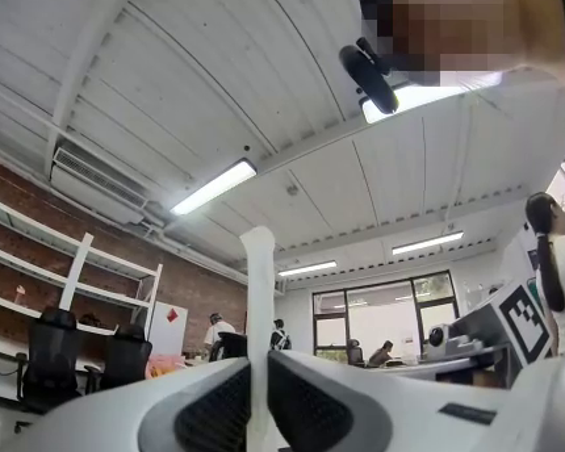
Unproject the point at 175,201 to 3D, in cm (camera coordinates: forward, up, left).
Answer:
(230.0, 34.7, 134.8)

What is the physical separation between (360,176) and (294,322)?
130.48 inches

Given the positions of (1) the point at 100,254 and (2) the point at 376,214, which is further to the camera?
(2) the point at 376,214

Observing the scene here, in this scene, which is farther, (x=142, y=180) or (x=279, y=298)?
(x=279, y=298)

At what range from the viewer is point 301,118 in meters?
1.58

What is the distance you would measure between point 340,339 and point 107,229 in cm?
465.7

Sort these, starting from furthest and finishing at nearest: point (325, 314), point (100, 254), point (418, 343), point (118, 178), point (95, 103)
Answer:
point (325, 314) → point (418, 343) → point (118, 178) → point (100, 254) → point (95, 103)

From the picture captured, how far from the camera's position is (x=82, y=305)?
1377 mm

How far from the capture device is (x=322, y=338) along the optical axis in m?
3.90

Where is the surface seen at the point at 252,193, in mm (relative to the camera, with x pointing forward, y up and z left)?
(2283, 379, 335)

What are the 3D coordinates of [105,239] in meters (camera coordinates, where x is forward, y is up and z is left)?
(1.914, -0.100, 2.230)

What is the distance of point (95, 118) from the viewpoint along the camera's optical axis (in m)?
1.23

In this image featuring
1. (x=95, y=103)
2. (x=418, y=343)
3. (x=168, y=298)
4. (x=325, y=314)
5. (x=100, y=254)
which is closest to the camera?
(x=95, y=103)

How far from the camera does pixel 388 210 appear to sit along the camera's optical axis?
2556 millimetres

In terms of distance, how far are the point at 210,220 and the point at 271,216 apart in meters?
0.86

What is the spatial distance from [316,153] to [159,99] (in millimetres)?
1350

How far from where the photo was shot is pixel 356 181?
216.1 cm

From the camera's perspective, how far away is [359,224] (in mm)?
2822

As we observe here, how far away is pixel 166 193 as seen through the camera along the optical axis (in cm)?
217.2

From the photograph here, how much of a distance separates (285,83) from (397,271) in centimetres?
392.2

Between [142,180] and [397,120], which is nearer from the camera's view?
[397,120]

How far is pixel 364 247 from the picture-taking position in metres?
3.45

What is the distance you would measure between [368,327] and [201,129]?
4325 mm
